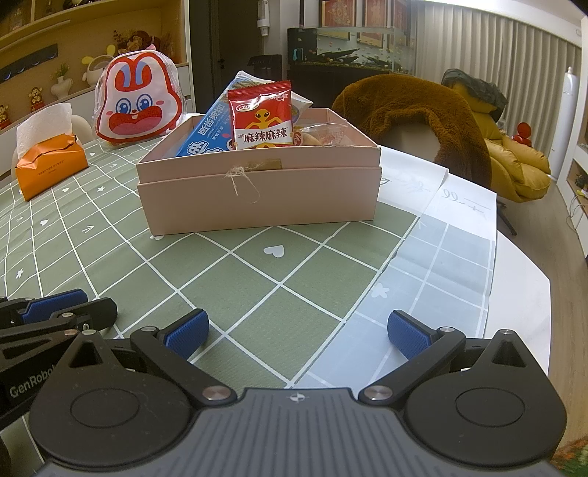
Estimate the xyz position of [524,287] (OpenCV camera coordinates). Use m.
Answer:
(0.193, 0.034, 0.172)

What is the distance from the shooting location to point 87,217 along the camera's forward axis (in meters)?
0.254

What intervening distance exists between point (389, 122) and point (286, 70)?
73.24 inches

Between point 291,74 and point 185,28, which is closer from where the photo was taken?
point 185,28

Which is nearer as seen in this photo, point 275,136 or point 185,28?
point 275,136

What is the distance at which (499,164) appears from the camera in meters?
1.214

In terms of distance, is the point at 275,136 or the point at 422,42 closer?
the point at 275,136

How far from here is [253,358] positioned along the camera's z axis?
0.137 meters

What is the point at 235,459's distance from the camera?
0.037 meters

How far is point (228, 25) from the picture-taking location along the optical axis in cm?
203.6

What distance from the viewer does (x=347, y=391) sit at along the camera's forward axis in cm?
5.7

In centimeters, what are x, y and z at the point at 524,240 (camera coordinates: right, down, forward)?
(160.3, -5.1, 144.7)

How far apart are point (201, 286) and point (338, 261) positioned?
0.098 meters

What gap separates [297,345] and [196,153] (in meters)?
0.193

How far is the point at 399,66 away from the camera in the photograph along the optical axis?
1.589 m

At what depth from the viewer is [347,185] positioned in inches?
8.41

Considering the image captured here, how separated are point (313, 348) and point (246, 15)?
286.3cm
